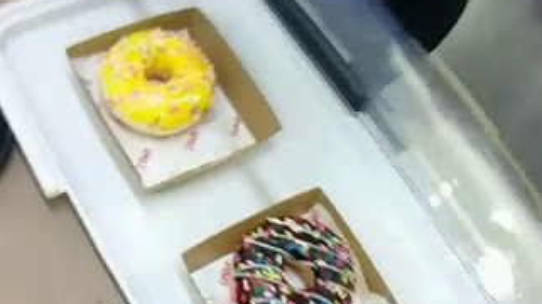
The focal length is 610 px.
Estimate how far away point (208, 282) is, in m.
0.43
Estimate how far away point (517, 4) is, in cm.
230.6
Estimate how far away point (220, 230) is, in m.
0.47
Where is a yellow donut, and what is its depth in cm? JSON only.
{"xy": [157, 78], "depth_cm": 50.0}
